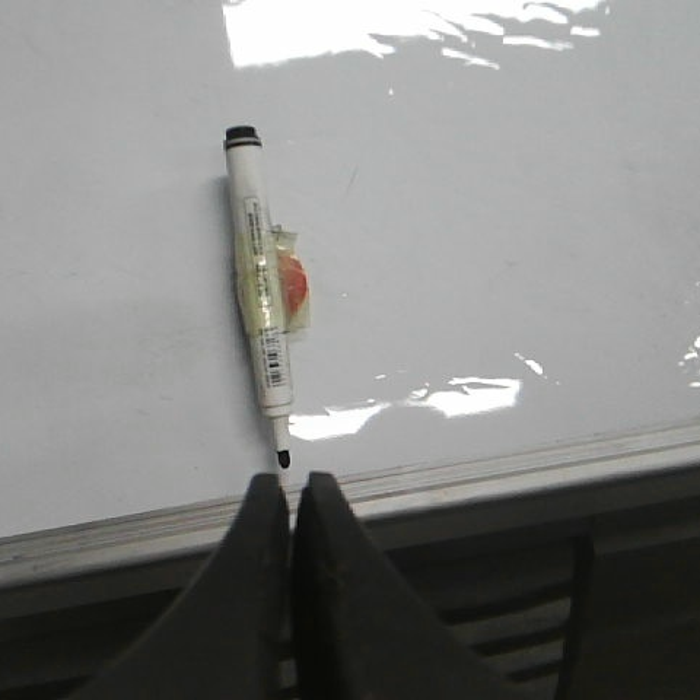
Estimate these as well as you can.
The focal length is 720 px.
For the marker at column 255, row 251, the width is 1.8 cm.
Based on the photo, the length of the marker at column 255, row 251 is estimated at 13.6 cm.
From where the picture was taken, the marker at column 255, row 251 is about 28.3 cm away.
